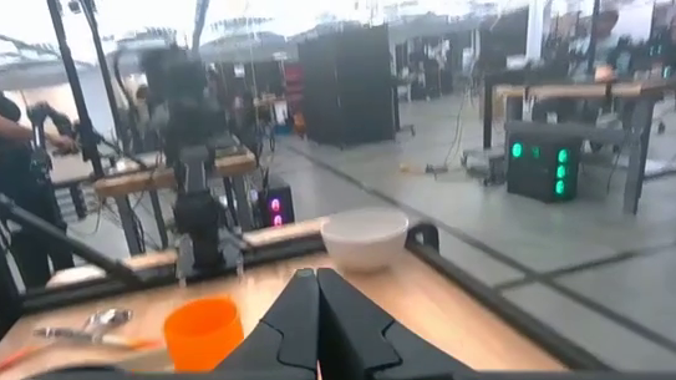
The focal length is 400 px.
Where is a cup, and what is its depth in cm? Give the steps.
Location: (215, 340)
Opposite edges: (167, 344), (241, 325)
Size in the image = sqrt((241 - 167)^2 + (344 - 325)^2) = 76 px
Actual size: about 7.9 cm
Depth = focal length * actual size / size in the image = 400 * 7.9 / 76 = 41.6 cm
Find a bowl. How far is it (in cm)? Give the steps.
Location: (367, 253)
Opposite edges: (323, 239), (405, 239)
Size in the image = 405 - 323 = 82 px
Actual size: about 13.3 cm
Depth = focal length * actual size / size in the image = 400 * 13.3 / 82 = 64.9 cm
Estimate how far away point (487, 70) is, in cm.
430.8
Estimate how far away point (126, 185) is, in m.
1.936
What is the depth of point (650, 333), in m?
1.728
